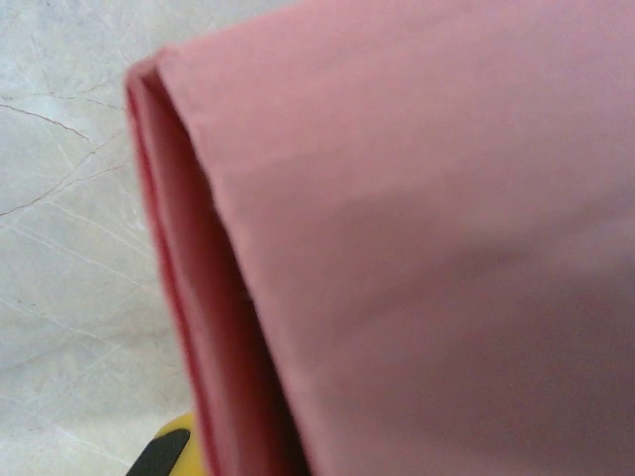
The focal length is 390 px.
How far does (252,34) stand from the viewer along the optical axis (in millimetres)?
133

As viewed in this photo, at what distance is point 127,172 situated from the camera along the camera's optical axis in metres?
0.12

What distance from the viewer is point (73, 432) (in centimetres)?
11.5

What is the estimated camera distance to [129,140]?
12.5cm

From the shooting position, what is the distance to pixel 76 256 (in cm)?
11.9

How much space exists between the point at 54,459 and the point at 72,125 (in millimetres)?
102

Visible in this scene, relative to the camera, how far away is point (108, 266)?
0.12 meters

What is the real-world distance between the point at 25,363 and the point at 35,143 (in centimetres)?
6.8

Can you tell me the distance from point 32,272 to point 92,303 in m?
0.02

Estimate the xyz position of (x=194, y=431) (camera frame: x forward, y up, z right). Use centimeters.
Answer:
(6.2, -3.1, -1.9)

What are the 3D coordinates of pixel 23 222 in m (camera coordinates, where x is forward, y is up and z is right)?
(0.118, 0.005, -0.089)

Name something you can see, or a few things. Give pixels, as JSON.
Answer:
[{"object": "pink cardboard", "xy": [417, 248]}]

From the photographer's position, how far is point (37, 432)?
114mm

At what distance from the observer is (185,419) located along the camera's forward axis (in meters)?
0.07
